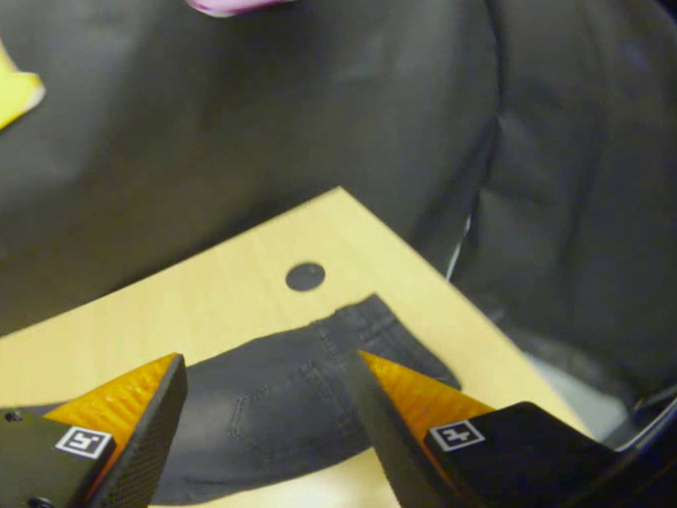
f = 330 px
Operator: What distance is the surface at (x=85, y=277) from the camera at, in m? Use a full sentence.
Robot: In this image, the depth of the surface at (x=85, y=277) is roughly 0.412 m.
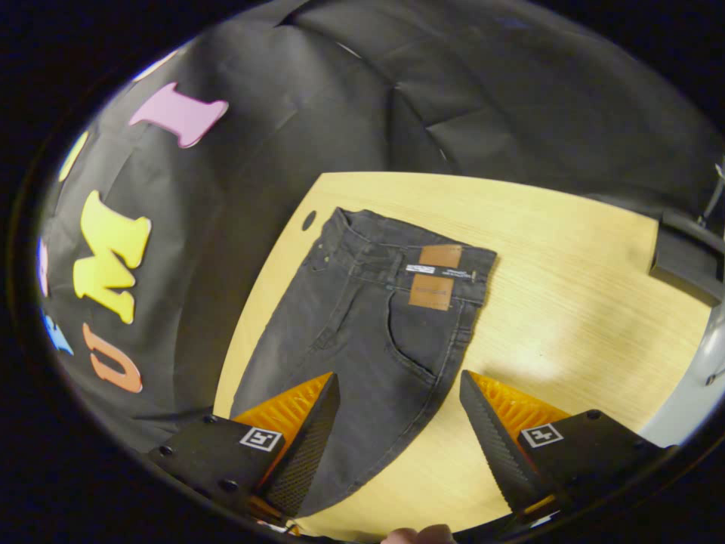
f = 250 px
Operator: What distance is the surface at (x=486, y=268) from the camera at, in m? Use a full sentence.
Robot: In this image, the depth of the surface at (x=486, y=268) is roughly 0.172 m.
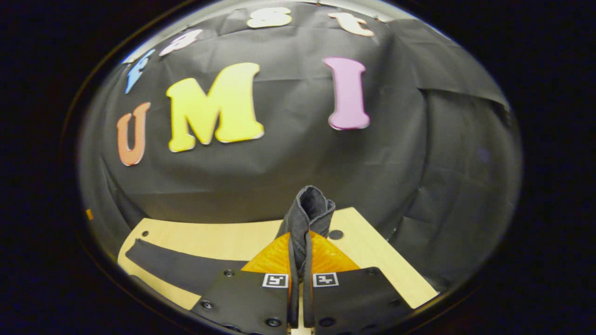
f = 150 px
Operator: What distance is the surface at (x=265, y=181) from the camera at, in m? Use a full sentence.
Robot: In this image, the depth of the surface at (x=265, y=181) is roughly 0.480 m.
